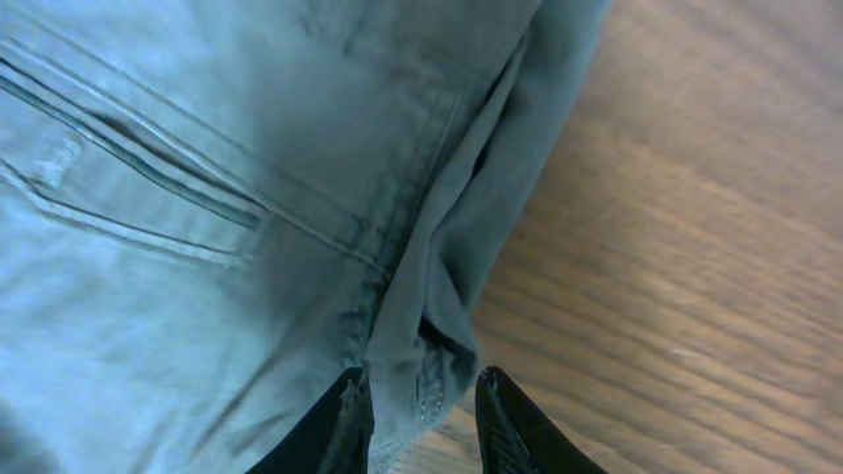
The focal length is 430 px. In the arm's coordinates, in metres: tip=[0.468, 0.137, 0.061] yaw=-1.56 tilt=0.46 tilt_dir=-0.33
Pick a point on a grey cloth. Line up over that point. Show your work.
Grey cloth: pixel (273, 156)
Going straight down, the gripper lands at: (391, 323)
Offset right in the image ≈ -0.043 m
Offset up in the image ≈ 0.060 m
Image right, in the arm's axes = (cos(yaw), sin(yaw)) = (cos(-1.56), sin(-1.56)) = (0.011, -1.000)
Image up, in the arm's axes = (-sin(yaw), cos(yaw)) = (1.000, 0.011)
Move = offset right * image right + offset up * image up = -0.043 * (0.011, -1.000) + 0.060 * (1.000, 0.011) = (0.060, 0.044) m
New position = tip + move = (0.468, 0.137) + (0.060, 0.044) = (0.528, 0.181) m
Length of the move = sqrt(0.060^2 + 0.044^2) = 0.074 m
Lined up to begin with (within 0.02 m)? 0.074 >= 0.02, so no
